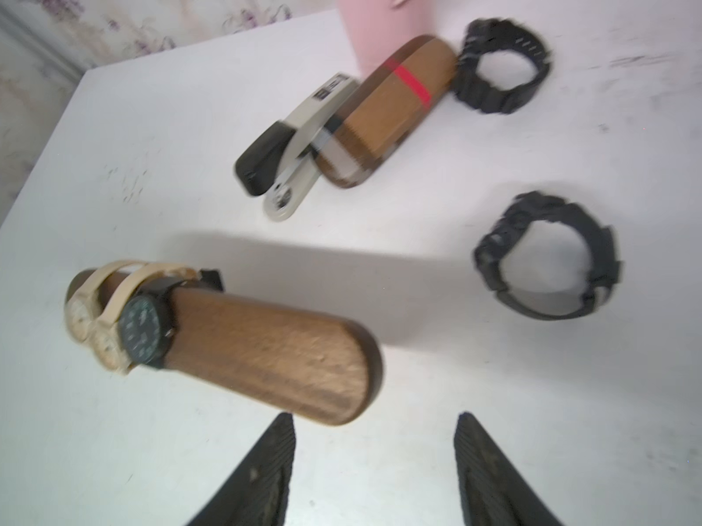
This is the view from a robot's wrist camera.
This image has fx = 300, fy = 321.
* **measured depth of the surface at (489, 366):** 19.6 centimetres
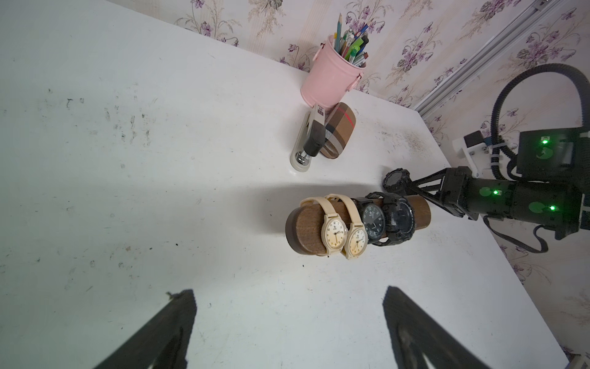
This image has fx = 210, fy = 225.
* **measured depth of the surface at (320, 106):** 42.3 centimetres
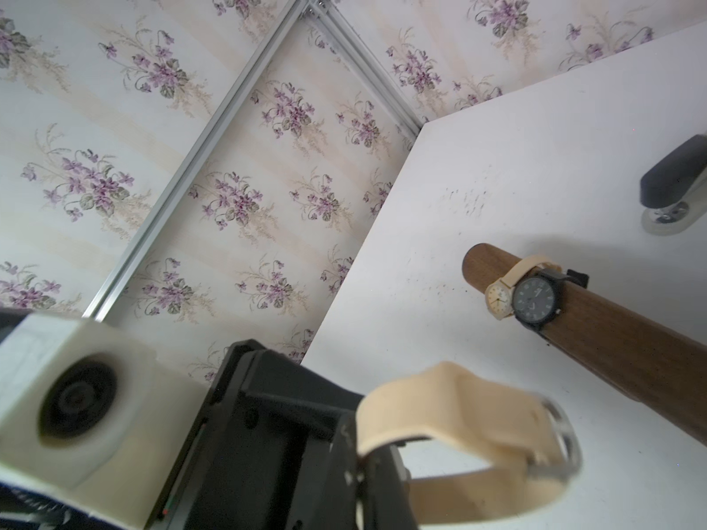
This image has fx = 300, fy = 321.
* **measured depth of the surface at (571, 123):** 44.0 centimetres
